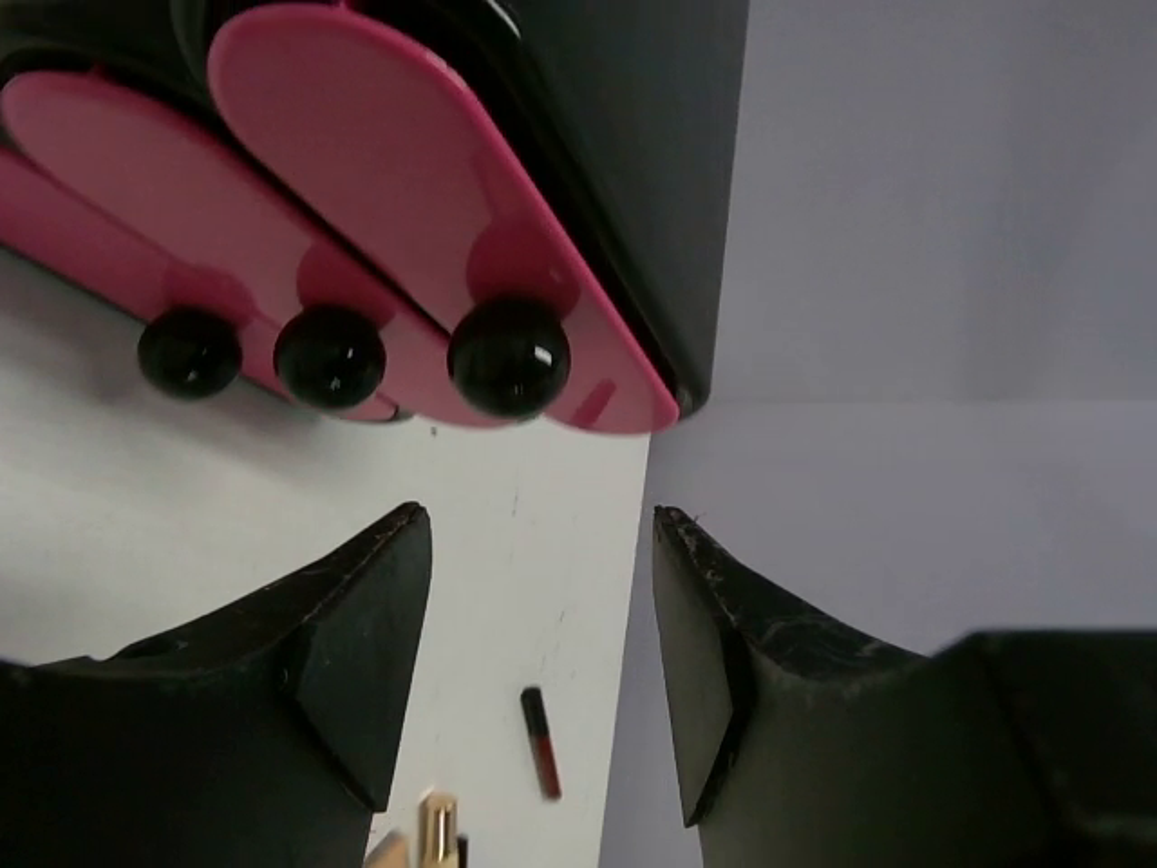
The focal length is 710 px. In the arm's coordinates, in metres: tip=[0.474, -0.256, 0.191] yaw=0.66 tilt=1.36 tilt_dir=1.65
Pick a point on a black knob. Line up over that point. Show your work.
Black knob: at (508, 348)
Where the gripper would land: (23, 511)
Gap right in the picture: about 0.011 m
Gap up in the picture: about 0.040 m
Picture right, in the arm's axes = (cos(yaw), sin(yaw)) = (cos(0.66), sin(0.66)) = (0.790, 0.613)
Picture up, in the arm's axes = (-sin(yaw), cos(yaw)) = (-0.613, 0.790)
Move = gap right * picture right + gap up * picture up = 0.011 * (0.790, 0.613) + 0.040 * (-0.613, 0.790) = (-0.016, 0.038) m
New position = tip + move = (0.474, -0.256) + (-0.016, 0.038) = (0.458, -0.218) m
Length of the move = sqrt((-0.016)^2 + 0.038^2) = 0.041 m
Lined up to begin with (within 0.02 m)? 0.041 >= 0.02, so no
